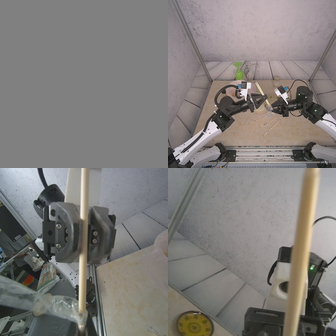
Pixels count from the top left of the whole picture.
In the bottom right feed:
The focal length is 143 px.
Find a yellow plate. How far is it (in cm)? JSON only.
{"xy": [195, 326], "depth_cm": 59.2}
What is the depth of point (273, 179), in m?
0.680
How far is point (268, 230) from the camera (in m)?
0.703
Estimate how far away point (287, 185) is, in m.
0.674
